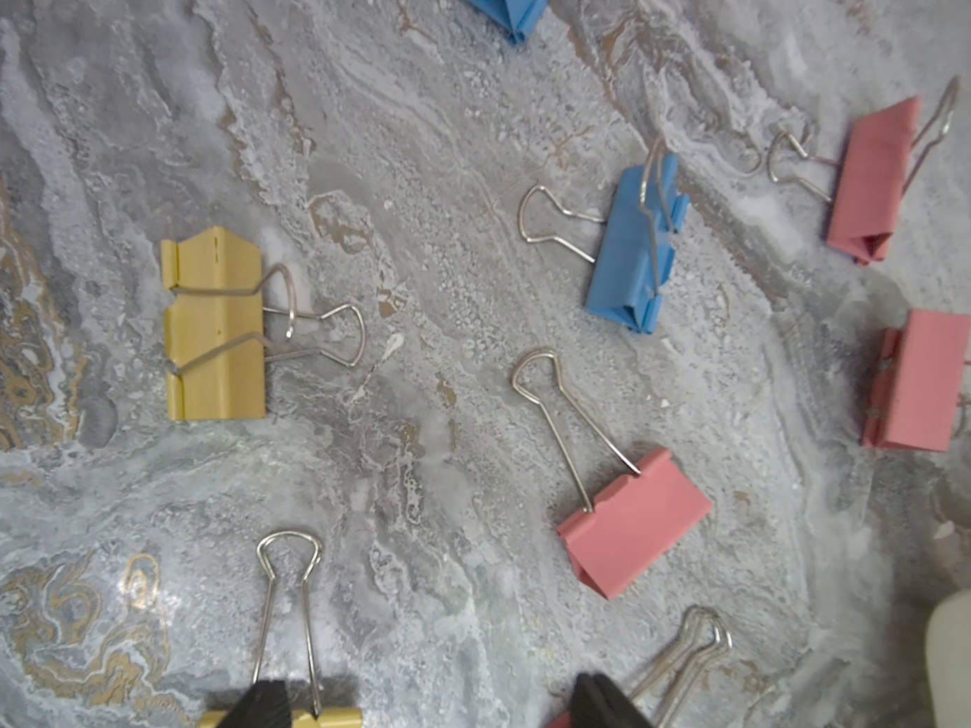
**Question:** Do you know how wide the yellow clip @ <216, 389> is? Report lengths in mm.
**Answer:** 29 mm wide.

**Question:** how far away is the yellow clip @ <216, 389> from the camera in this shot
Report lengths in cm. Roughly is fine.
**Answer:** 13 cm.

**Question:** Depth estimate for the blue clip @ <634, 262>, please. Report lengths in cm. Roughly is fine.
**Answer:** Around 16 cm.

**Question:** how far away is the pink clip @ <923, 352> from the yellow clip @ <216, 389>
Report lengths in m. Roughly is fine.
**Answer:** Approximately 0.25 m.

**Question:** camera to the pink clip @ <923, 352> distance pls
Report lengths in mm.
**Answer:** It's about 180 mm away.

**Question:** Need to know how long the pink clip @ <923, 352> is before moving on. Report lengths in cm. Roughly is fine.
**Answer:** My estimate is 5 cm.

